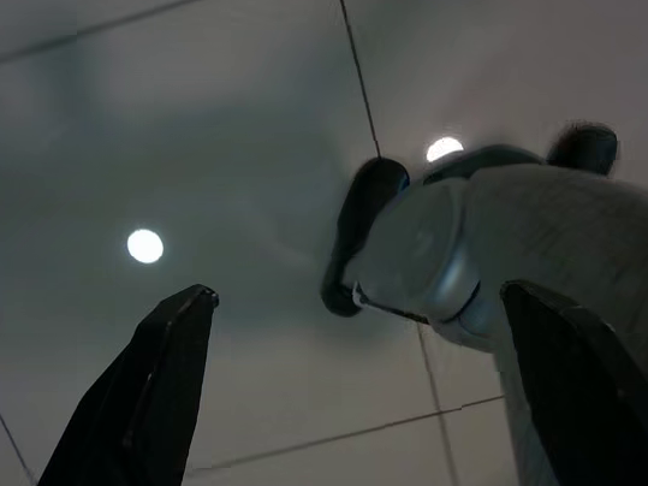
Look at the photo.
Between the surface at x=155, y=83 and the surface at x=327, y=267, the distance is 11in.
The distance between the lens and the surface at x=308, y=265 is 23in.
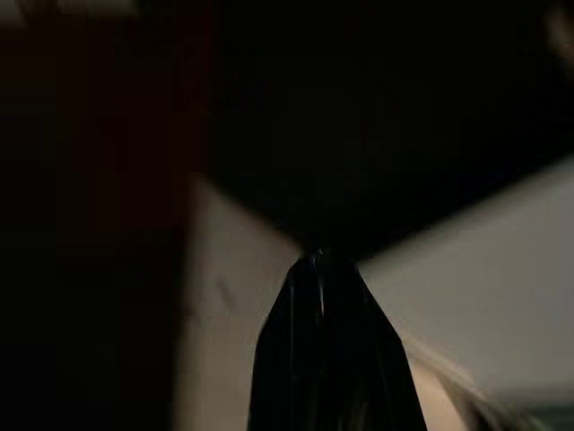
Between the surface at x=339, y=151 and the surface at x=303, y=168, the distance is 4in.
The distance between the lens and the surface at x=407, y=388 is 3in.
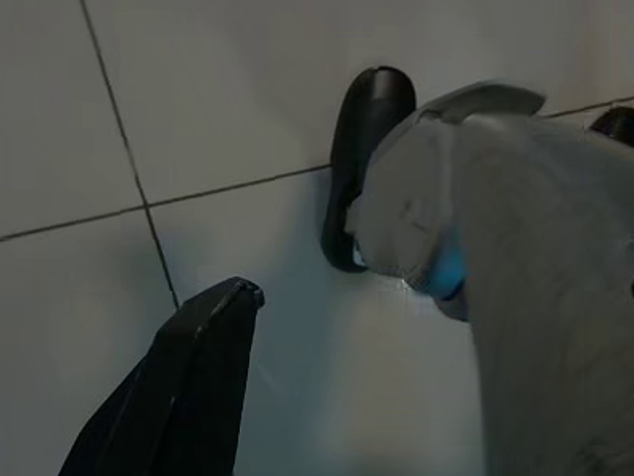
Between the surface at x=277, y=65 and the surface at x=296, y=148, the distance is 3in.
The distance between the lens and the surface at x=277, y=65 is 24in.
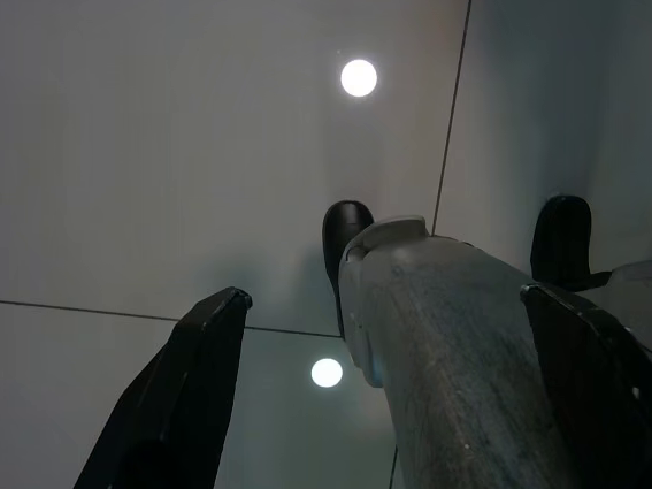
Between the surface at x=450, y=356 and the surface at x=263, y=117, the distance is 19in.
The distance between the lens and the surface at x=365, y=82 is 22in.
